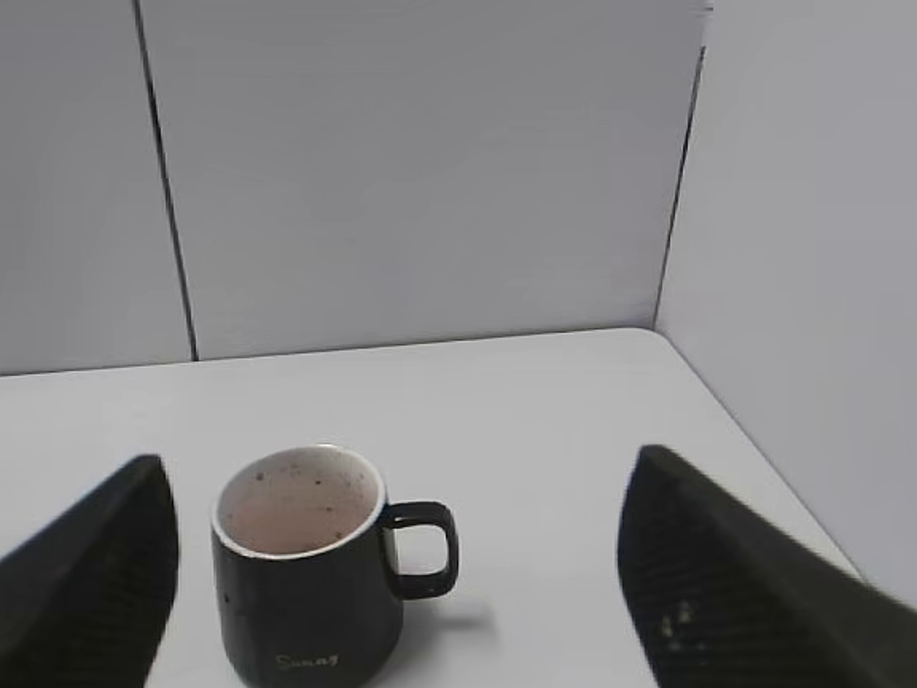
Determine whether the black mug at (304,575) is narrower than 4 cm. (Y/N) N
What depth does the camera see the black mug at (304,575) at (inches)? 12.7 in
